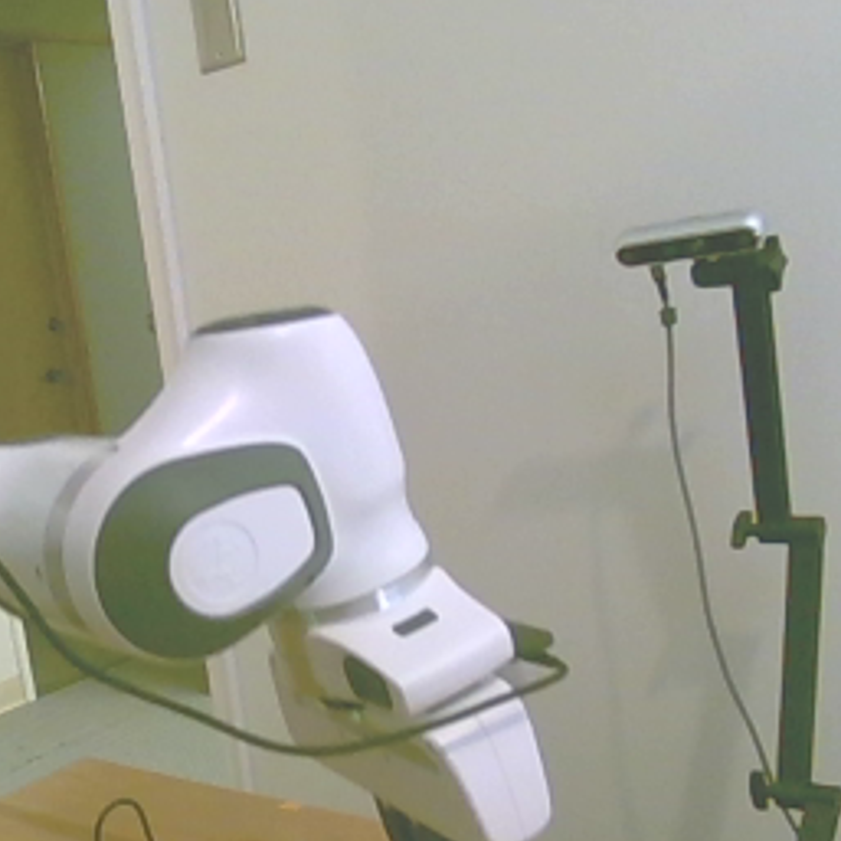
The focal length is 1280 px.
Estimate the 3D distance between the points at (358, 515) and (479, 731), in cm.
11.0
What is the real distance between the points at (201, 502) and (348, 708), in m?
0.155
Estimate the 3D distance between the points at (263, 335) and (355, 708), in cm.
18.5
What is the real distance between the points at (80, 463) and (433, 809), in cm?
23.2
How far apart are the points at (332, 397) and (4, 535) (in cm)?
16.5
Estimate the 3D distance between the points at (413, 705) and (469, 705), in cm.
2.9
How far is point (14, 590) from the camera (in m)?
0.603
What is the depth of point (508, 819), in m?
0.571
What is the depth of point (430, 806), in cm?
61.4
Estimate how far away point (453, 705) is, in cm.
57.0
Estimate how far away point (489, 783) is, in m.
0.565
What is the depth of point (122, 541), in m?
0.515
